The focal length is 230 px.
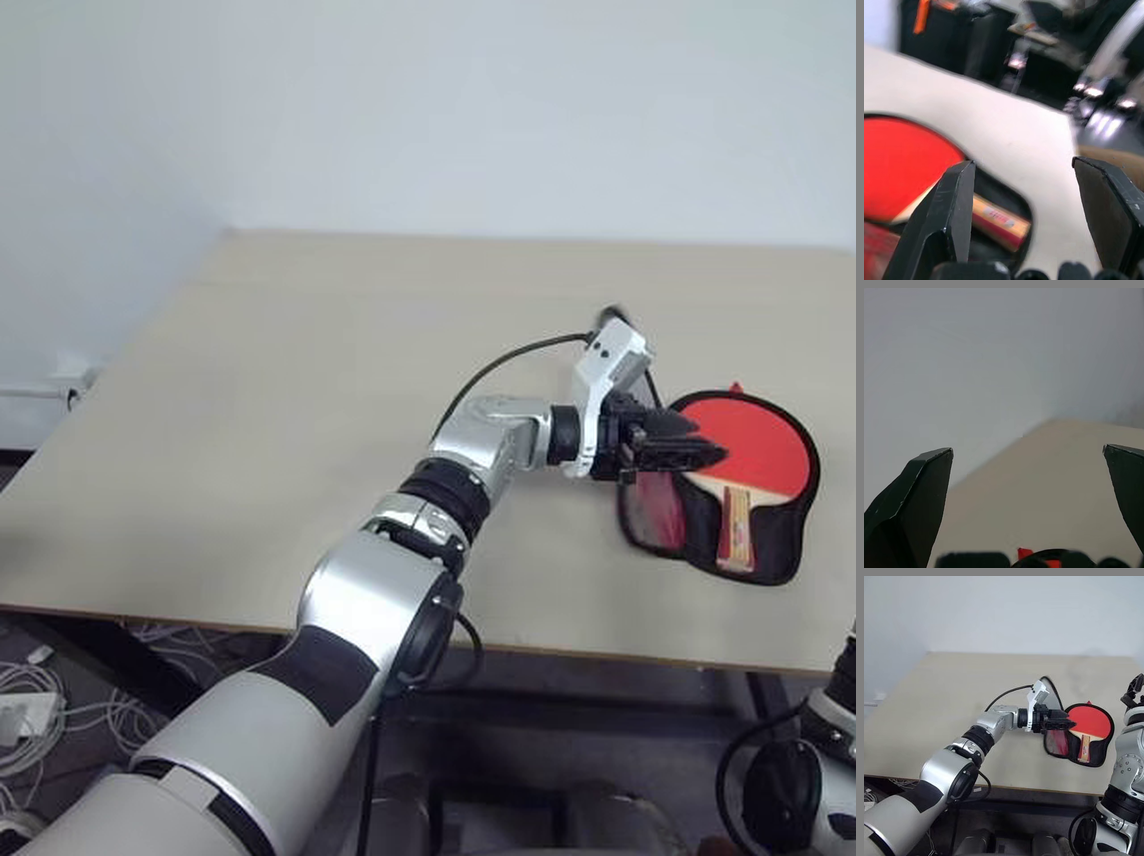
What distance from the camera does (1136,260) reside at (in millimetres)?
65

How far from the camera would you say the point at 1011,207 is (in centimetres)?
24.7

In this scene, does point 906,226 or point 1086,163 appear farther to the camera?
point 1086,163

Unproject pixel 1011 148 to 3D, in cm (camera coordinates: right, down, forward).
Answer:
(1.2, 1.3, 35.2)

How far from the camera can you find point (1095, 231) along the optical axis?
0.276ft

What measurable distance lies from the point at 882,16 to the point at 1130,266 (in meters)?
1.06

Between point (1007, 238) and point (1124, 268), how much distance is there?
0.14 metres

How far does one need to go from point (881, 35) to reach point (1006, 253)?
983mm

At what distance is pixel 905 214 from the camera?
19.3 cm

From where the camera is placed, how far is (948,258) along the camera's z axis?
0.209 feet

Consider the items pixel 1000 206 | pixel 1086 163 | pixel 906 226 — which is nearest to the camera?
pixel 906 226

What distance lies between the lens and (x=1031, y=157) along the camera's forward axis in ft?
1.15

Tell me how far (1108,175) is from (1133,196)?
0.01 metres

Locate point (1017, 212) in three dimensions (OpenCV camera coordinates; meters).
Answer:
(0.015, 0.077, 0.244)

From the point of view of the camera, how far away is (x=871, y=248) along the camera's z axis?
160 mm

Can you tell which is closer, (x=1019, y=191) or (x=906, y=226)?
(x=906, y=226)

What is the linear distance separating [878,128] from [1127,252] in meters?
0.27

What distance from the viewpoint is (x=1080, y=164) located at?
102 millimetres

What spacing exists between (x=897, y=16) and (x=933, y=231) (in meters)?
1.05

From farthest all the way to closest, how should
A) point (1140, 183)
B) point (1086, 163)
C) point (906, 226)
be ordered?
point (1140, 183)
point (1086, 163)
point (906, 226)

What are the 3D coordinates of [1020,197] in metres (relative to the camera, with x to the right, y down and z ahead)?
(0.018, 0.065, 0.262)

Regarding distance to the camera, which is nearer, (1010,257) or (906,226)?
(906,226)

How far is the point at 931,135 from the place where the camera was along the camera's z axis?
28.6 centimetres
